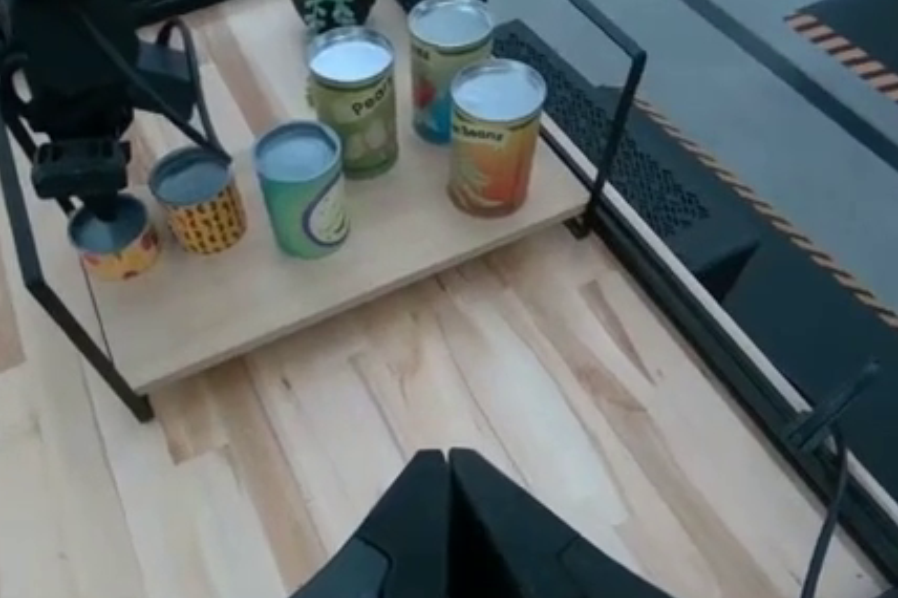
Input: To grab the green-labelled can at (296,152), do I steer left or right?
Output: left
Input: How far forward must the end effector still travel before its fingertips draw level with the green-labelled can at (296,152), in cm? A rough figure will do. Don't use digits.
Output: forty-three centimetres
